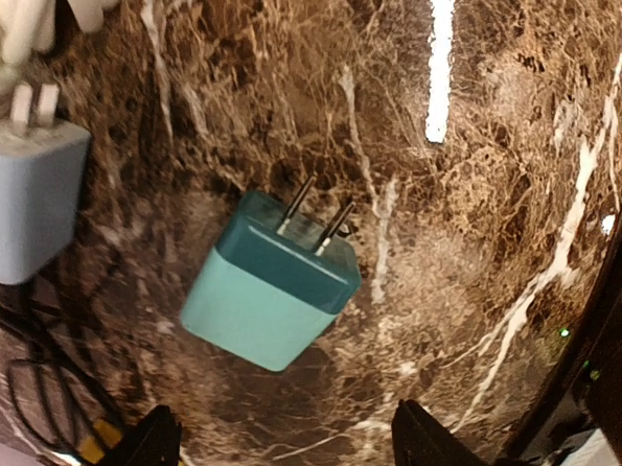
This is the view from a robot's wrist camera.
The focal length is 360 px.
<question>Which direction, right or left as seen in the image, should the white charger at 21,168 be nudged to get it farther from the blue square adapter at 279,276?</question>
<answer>Left</answer>
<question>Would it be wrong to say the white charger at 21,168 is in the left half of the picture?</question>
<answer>No</answer>
